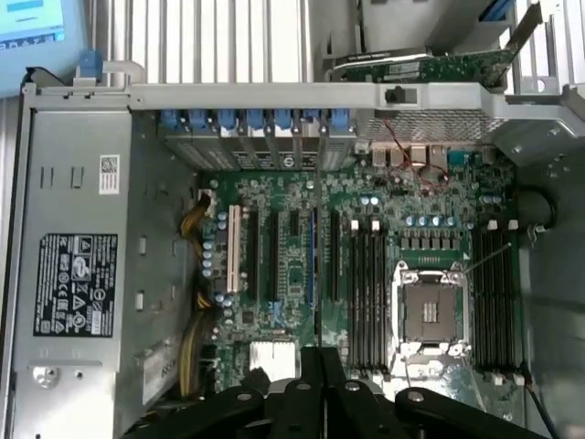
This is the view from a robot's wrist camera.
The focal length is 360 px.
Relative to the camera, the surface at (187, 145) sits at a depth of 29 cm.
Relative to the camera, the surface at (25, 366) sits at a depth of 22 cm.
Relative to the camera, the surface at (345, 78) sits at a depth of 34 cm.
